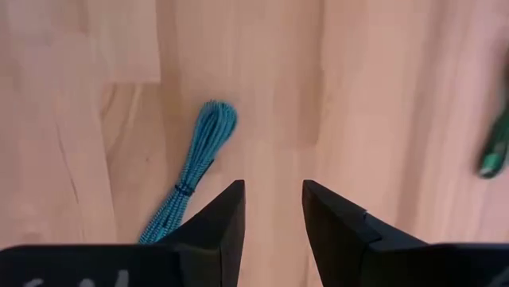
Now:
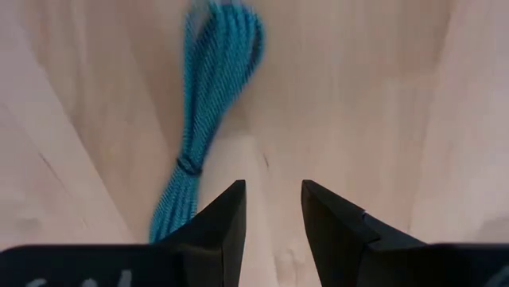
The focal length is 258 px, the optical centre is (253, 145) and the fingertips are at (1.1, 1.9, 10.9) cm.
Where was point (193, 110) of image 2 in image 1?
[194, 154]
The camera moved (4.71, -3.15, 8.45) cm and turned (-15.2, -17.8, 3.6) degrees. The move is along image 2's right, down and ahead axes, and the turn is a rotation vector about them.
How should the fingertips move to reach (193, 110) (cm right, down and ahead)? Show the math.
In image 1: (194, 154)
Lens distortion: small
Without the rotation = (194, 154) rotated by (15.2, 17.8, -3.6) degrees = (274, 86)
Parallax in x = 274 - 193 = 81 px
Pixels from centre = 274 - 253 = 21 px
Depth = (focal length * move right - pixels from centre * move ahead) / parallax = (258 * 4.71 - 21 * 8.45) / 81 = (1215.18 - 177.45) / 81 = 1037.73 / 81 = 12.8 cm
Right of the camera = (x - centre x) * depth / focal length = (193 - 253) * 12.8 / 258 = -3.0 cm
Down from the camera = (y - centre y) * depth / focal length = (110 - 145) * 12.8 / 258 = -1.7 cm
Offset = (right, down, depth) - fingertips = (-3.0, -1.7, 12.8) - (1.1, 1.9, 10.9) = (-4.1, -3.6, 1.9) cm
Between the fingers? no
